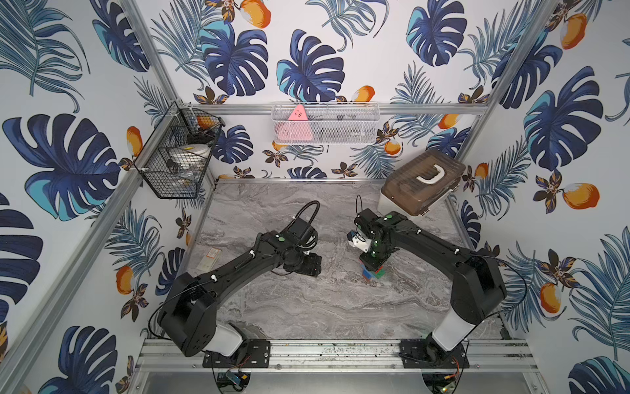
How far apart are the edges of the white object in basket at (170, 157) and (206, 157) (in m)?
0.119
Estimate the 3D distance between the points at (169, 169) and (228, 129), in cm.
31.7
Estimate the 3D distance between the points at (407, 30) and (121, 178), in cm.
96.1
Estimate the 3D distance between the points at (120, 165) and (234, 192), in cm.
52.9
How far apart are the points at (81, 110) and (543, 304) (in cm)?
133.3
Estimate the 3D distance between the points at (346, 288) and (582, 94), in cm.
86.0
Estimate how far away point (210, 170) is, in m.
1.223
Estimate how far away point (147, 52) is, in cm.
78.5
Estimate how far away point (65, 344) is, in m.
0.528
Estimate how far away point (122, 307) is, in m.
0.696
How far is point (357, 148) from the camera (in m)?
1.137
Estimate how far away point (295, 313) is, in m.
0.842
